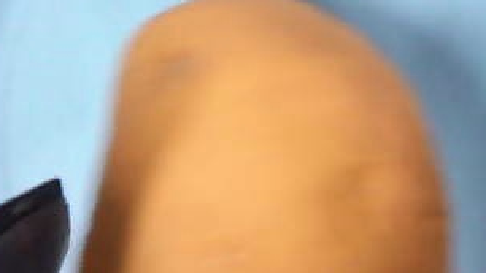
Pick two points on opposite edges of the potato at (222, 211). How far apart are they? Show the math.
True size ≈ 5.6 cm
Edges: (94, 211), (447, 211)
Apparent size = 447 − 94 = 353 px
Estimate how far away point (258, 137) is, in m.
0.103
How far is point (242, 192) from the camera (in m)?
0.100
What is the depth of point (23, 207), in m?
0.115
